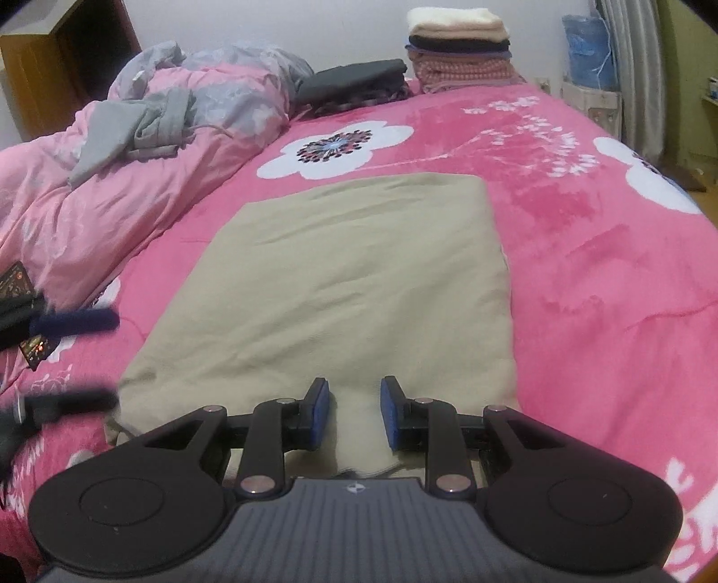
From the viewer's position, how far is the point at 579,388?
132 millimetres

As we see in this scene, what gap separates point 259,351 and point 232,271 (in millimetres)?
80

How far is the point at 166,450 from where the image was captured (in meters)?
0.060

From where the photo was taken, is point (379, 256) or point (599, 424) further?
point (379, 256)

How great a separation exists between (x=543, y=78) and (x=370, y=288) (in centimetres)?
186.5

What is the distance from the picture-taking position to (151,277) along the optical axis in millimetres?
349

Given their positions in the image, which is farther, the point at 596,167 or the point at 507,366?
the point at 596,167

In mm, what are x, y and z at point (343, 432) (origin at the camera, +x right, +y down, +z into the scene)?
(-5, 50, 130)

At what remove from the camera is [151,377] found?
165mm

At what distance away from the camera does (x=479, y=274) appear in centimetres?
17.8

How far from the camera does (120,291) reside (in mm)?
351

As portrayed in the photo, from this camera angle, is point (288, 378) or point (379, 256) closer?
point (288, 378)

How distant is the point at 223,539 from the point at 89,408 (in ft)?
0.370

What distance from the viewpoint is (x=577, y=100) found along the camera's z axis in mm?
1150

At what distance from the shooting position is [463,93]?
1.870 feet

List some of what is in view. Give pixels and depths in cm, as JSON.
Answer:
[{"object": "bed", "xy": [606, 269], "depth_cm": 17.3}, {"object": "folded beige garment", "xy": [359, 269], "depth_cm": 20.3}, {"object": "rumpled quilt", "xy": [134, 180], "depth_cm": 42.4}]

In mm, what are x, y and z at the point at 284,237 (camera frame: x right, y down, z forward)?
(-52, -53, 243)

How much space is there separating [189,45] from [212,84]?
1.418m
